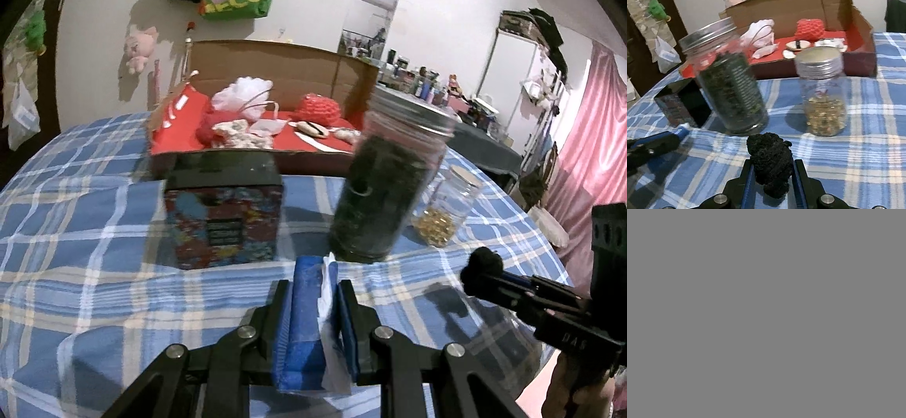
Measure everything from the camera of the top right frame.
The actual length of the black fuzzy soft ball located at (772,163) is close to 0.05 m.
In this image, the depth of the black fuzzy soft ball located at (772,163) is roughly 0.10 m.
